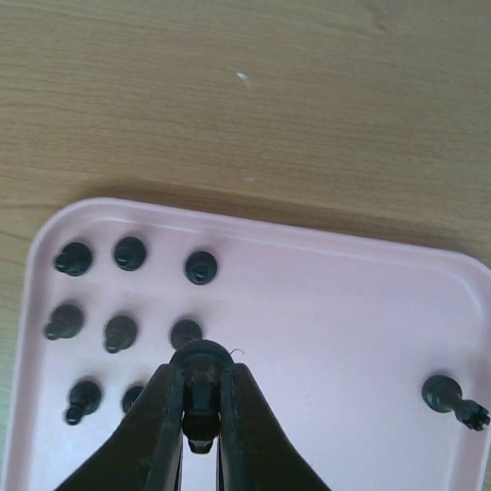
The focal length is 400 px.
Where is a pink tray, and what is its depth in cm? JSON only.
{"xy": [341, 321], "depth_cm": 18.9}
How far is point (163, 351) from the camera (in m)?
0.19
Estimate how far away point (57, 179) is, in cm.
18.7
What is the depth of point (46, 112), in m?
0.18
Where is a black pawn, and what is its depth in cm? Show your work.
Position in the image: (84, 398)
Opposite edges: (80, 421), (87, 381)
Apparent size = sqrt((87 - 80)^2 + (421 - 381)^2) = 41 px
Physical size ≈ 1.9 cm
Depth = focal length * physical size / apparent size = 400 * 1.9 / 41 = 18.5 cm
